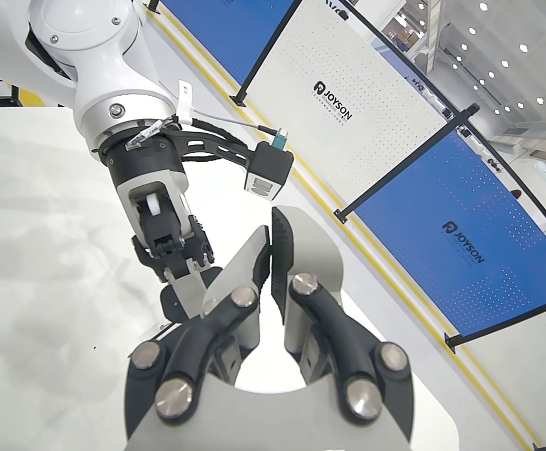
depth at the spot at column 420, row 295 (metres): 2.0
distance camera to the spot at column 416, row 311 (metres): 2.0
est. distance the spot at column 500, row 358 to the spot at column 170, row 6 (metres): 4.0
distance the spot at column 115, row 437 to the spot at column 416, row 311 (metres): 2.2
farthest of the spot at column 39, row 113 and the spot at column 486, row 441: spot at column 486, row 441
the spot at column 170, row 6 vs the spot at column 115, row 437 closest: spot at column 115, row 437
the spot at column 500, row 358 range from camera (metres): 2.0
